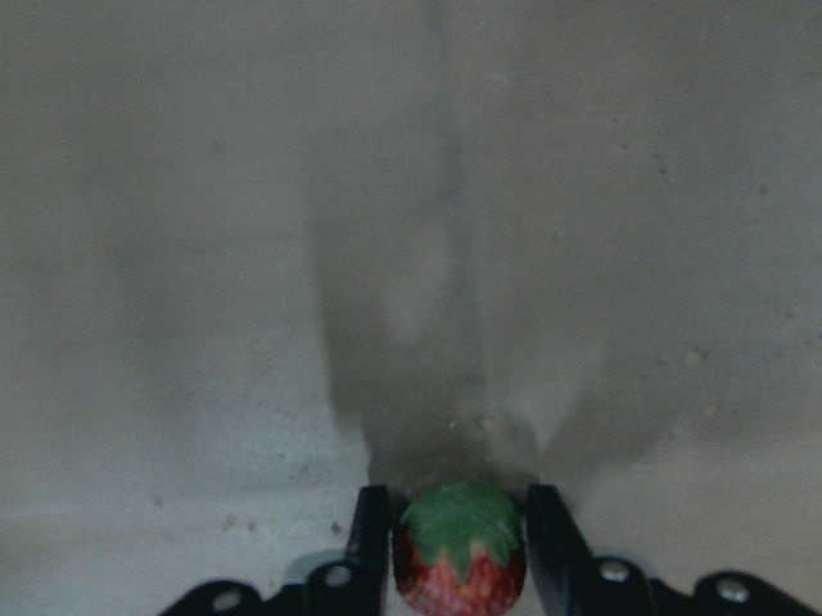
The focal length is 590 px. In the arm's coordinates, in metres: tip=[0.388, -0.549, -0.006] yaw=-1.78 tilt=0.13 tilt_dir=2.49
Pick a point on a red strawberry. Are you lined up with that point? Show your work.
Red strawberry: at (457, 538)
Going straight down, the gripper lands at: (459, 526)
Gap right in the picture: about -0.001 m
Gap up in the picture: about 0.015 m (as if seen from straight overhead; perspective puts the point's pixel below the landing spot)
Picture right, in the arm's axes = (cos(yaw), sin(yaw)) = (cos(-1.78), sin(-1.78)) = (-0.208, -0.978)
Picture up, in the arm's axes = (-sin(yaw), cos(yaw)) = (0.978, -0.208)
Move = gap right * picture right + gap up * picture up = -0.001 * (-0.208, -0.978) + 0.015 * (0.978, -0.208) = (0.015, -0.002) m
Target = tip + move = (0.388, -0.549) + (0.015, -0.002) = (0.403, -0.551) m
Length of the move = sqrt(0.015^2 + (-0.002)^2) = 0.015 m
Lined up (within 0.02 m)? 0.015 < 0.02, so yes
